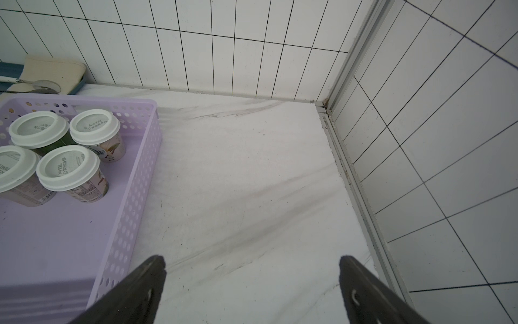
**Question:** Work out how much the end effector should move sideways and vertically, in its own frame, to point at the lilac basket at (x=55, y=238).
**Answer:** left by 30.2 centimeters and down by 13.4 centimeters

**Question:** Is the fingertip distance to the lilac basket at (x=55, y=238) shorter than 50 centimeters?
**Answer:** yes

